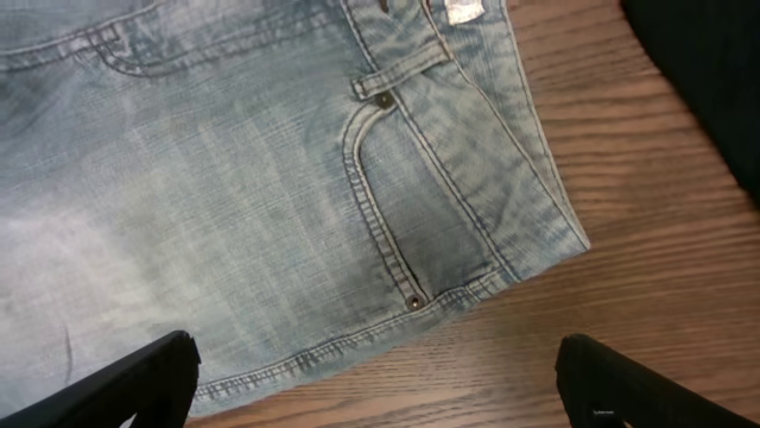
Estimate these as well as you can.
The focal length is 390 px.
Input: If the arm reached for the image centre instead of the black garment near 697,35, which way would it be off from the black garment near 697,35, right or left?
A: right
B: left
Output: B
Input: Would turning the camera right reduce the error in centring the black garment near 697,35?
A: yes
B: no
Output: A
